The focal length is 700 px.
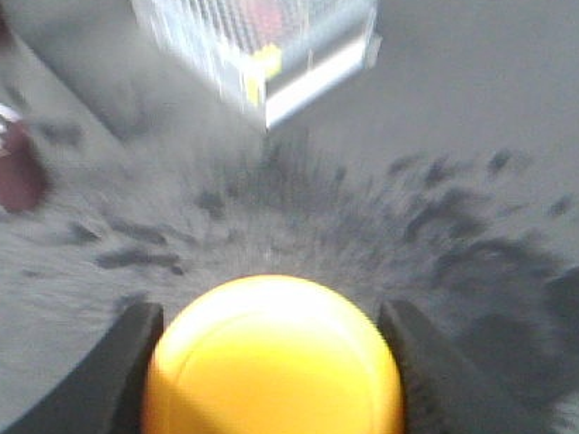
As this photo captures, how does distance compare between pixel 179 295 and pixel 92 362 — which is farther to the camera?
pixel 179 295

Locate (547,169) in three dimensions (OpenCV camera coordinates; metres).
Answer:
(0.156, -0.029, 0.429)

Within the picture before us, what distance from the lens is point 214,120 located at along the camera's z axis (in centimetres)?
44.4

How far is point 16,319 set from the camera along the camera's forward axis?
351mm

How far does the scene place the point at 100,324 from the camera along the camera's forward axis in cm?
35.1

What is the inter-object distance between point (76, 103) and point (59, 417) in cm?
40.1

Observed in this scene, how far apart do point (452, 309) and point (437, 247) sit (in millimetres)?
39

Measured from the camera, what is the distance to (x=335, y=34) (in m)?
0.445

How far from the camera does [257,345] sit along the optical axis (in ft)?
0.333

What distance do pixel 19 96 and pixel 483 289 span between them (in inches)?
12.50

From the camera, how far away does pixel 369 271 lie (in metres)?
0.377

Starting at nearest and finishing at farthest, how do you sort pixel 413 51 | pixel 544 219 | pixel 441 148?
pixel 544 219
pixel 441 148
pixel 413 51

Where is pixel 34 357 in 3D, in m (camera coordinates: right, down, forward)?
(-0.123, 0.068, 0.338)

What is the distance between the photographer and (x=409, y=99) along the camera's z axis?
466 mm

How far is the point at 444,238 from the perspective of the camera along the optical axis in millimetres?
393

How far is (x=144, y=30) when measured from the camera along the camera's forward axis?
19.99 inches

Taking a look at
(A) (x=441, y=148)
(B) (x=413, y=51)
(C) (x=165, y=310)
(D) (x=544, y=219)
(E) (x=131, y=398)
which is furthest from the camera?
(B) (x=413, y=51)

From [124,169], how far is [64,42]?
5.57 inches

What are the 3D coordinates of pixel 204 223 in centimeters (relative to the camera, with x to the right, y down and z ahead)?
(-4.8, 0.4, 39.2)

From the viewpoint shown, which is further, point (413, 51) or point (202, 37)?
point (413, 51)

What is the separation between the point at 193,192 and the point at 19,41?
201mm

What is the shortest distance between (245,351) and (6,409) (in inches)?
10.27

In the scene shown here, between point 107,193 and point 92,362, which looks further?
point 107,193
